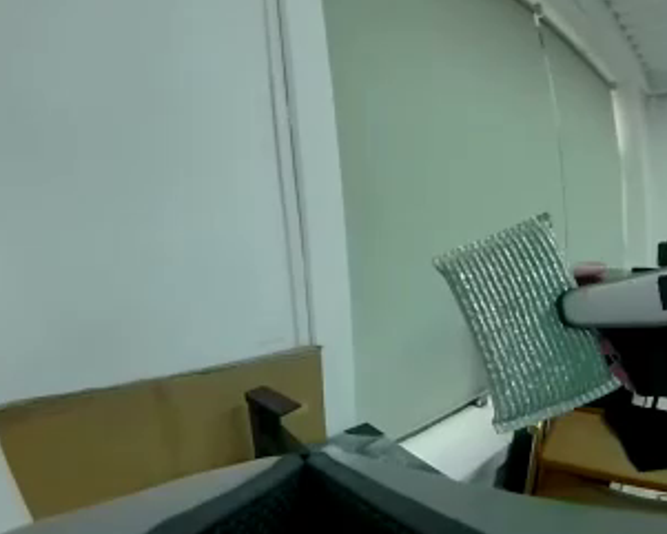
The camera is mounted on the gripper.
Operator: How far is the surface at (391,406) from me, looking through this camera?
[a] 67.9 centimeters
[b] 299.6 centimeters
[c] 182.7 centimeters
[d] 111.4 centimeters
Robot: [d] 111.4 centimeters
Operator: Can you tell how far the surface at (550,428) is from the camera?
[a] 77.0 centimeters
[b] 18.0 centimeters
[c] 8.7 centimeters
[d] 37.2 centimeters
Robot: [a] 77.0 centimeters
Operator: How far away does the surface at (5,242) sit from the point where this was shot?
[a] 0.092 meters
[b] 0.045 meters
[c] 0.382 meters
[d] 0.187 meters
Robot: [c] 0.382 meters
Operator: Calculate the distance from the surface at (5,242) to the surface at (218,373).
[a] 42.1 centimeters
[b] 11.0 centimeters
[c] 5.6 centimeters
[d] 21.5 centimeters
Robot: [a] 42.1 centimeters
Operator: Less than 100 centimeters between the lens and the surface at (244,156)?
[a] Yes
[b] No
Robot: [a] Yes
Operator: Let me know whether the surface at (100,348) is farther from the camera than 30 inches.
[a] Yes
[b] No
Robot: [b] No
